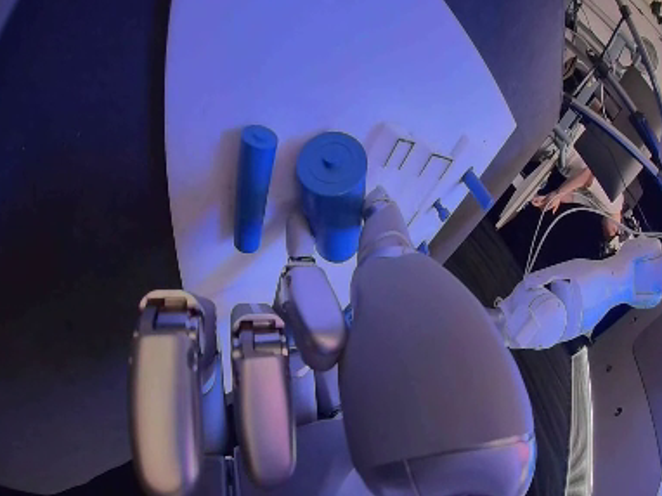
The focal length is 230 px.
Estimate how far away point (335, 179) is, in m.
0.098
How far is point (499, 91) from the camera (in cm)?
17.5
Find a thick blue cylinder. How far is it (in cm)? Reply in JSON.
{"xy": [335, 184], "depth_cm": 9.7}
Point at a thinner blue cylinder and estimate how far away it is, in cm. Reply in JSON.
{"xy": [255, 184], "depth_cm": 8.5}
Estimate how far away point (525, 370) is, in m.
1.379
